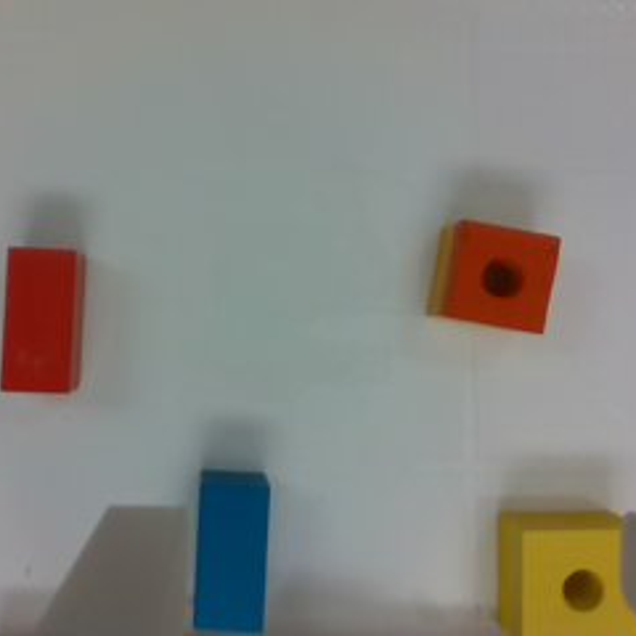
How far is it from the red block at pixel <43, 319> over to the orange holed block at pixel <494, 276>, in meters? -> 0.189
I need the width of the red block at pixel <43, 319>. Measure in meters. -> 0.030
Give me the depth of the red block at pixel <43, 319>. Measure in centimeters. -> 33.4
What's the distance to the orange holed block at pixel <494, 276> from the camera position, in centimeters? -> 34.5
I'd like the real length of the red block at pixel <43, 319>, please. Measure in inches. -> 2.3
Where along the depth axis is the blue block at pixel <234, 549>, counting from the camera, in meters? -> 0.334
